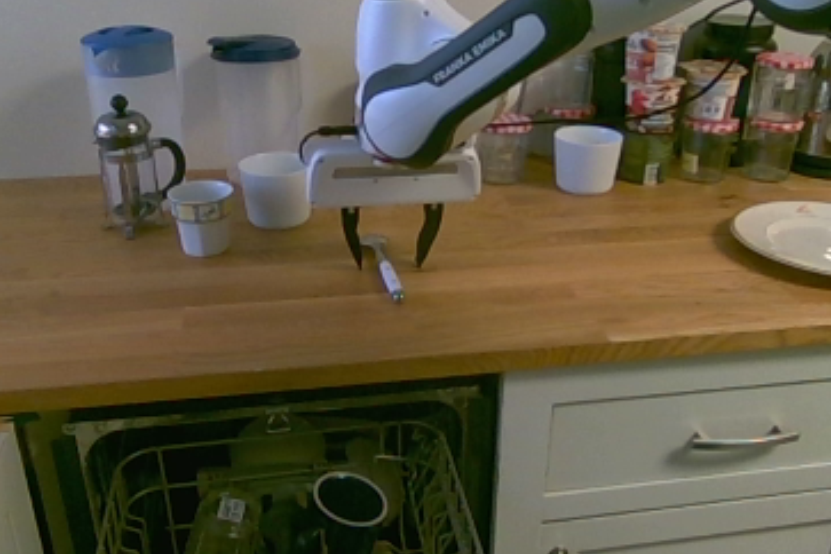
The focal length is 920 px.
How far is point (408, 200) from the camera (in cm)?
105.1
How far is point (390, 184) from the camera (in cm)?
103.5
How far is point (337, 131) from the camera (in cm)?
100.3
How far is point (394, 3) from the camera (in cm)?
88.9
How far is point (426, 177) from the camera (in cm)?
103.5
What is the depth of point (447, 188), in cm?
104.7
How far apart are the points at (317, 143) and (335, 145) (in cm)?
2.0
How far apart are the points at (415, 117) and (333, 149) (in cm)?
20.4
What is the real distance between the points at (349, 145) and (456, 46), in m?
0.262
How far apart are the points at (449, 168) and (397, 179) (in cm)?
6.1
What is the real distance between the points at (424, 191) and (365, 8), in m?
0.226
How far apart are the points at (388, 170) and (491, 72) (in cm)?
27.9
